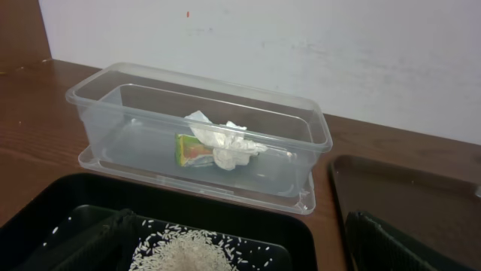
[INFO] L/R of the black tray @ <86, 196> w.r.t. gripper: left
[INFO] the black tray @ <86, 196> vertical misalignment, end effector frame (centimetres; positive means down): 11.1
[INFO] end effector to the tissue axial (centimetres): 19.0
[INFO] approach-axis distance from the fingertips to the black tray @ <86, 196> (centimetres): 14.5
